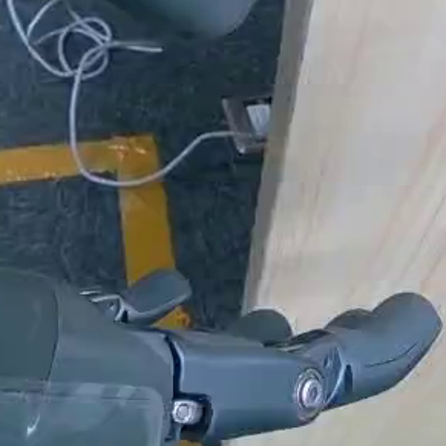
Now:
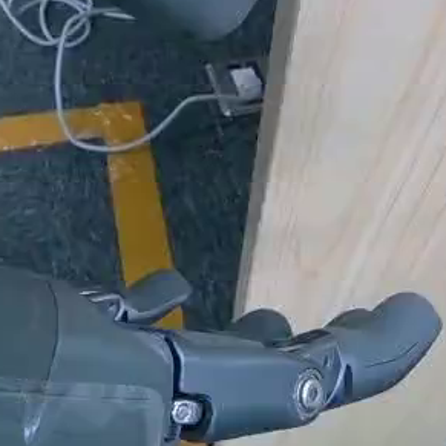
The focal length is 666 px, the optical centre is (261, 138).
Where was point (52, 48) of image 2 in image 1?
[69, 79]
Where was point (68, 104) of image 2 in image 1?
[82, 137]
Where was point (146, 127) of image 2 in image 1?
[159, 163]
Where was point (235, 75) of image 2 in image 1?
[251, 112]
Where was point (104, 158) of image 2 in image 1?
[117, 192]
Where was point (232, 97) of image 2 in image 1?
[247, 134]
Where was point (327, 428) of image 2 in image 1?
out of view
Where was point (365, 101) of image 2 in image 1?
[368, 187]
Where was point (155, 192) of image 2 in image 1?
[166, 229]
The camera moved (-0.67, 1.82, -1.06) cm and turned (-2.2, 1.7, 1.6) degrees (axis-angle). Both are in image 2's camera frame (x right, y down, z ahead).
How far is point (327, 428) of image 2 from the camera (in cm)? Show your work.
In image 1: out of view, so can't triangulate
Depth ≈ 52.2 cm
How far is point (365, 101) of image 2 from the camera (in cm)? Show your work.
In image 1: (368, 187)
Lens distortion: small
With the camera's turn undone = (368, 187) rotated by (2.2, -1.7, -1.6) degrees = (349, 158)
Shift in y = 158 − 101 = 57 px
Pixels from centre = 158 − 138 = 20 px
Depth = (focal length × move down − pixels from centre × move ahead) ÷ shift = (666 × 1.82 − 20 × (-1.06)) ÷ 57 = (1212.12 − (-21.2)) ÷ 57 = 1233.32 ÷ 57 = 21.6 cm
